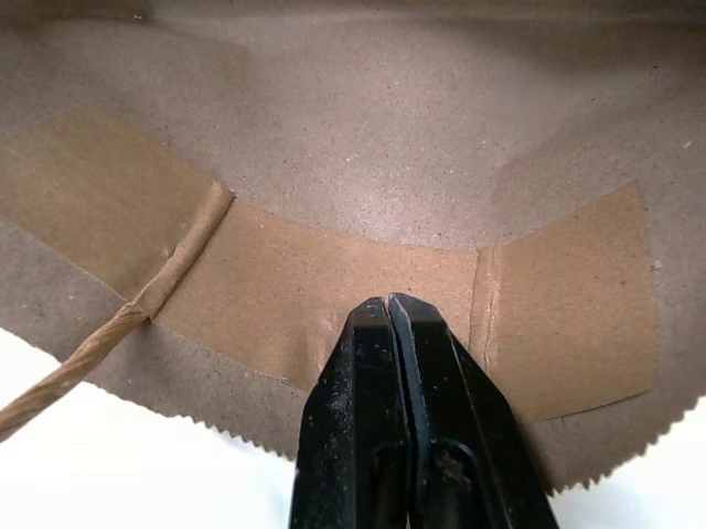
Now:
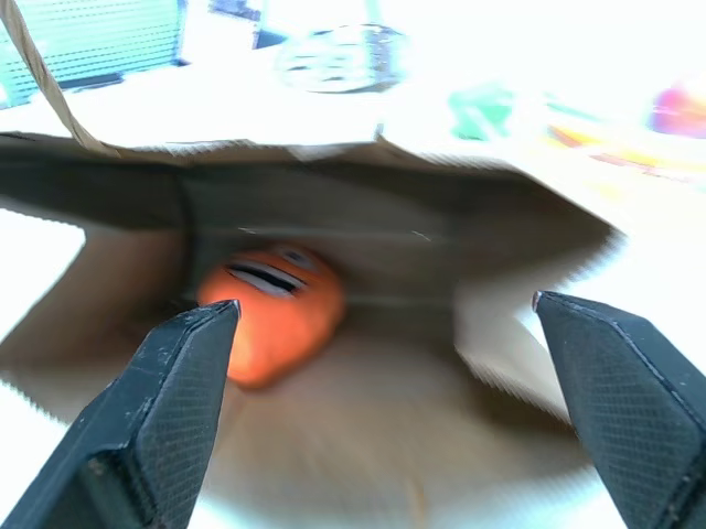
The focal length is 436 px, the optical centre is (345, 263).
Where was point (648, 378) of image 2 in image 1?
on the gripper
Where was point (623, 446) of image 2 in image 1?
on the gripper
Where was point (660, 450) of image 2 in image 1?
on the gripper
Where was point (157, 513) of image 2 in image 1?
on the gripper
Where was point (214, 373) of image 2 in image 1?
on the gripper
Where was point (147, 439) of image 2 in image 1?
on the gripper
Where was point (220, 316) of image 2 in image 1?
on the gripper
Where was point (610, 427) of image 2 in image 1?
on the gripper
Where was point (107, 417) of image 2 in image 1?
on the gripper
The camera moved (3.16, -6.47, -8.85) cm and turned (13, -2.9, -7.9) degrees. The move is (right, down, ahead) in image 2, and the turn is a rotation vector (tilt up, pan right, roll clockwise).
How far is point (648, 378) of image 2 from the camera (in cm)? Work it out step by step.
In image 1: it moves with the camera, so can't triangulate
Depth by eye ≈ 6.4 cm
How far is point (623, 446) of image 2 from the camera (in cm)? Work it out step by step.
In image 1: it moves with the camera, so can't triangulate
Depth by eye ≈ 7.0 cm
